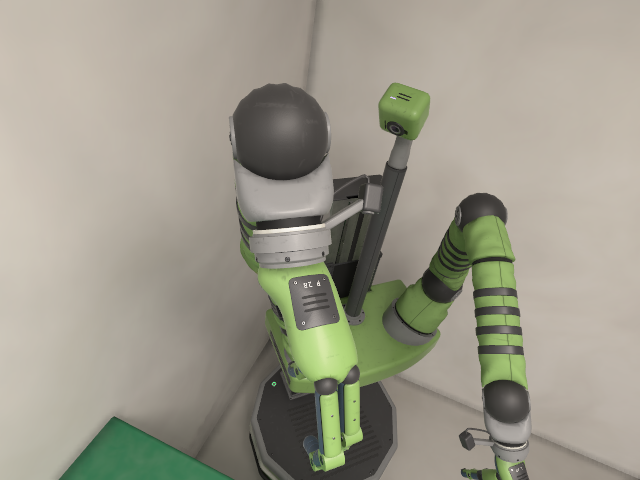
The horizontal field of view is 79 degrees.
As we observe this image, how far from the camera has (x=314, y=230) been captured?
0.29 m

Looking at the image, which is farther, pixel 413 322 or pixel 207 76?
pixel 413 322

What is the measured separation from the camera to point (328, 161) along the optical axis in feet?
1.03

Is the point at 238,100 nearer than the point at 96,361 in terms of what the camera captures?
No

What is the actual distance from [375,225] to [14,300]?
0.76 meters

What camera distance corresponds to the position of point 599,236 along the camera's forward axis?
4.353ft

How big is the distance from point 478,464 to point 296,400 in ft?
3.09

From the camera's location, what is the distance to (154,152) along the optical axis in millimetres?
778

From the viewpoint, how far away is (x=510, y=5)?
3.510 ft

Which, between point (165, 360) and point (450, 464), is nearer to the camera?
point (165, 360)

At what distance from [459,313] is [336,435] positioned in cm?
158.2

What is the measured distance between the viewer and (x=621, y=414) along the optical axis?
5.640 feet

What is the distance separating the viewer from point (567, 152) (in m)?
1.22

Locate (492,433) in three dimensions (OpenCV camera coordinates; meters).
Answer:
(0.307, 0.345, 0.695)

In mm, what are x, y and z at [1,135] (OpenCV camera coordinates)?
(-406, -133, 497)

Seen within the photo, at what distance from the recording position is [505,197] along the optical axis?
1.37 m

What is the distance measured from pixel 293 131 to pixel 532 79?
115.3cm

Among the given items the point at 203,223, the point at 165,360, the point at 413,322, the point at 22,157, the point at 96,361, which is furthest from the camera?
the point at 413,322

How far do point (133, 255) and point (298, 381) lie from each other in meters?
0.56

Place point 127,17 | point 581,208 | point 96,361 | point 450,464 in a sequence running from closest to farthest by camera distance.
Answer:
point 127,17
point 96,361
point 581,208
point 450,464

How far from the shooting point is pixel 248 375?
2023 millimetres

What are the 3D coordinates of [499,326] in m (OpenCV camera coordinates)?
(0.325, 0.157, 0.706)

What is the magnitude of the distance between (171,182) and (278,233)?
0.66 metres
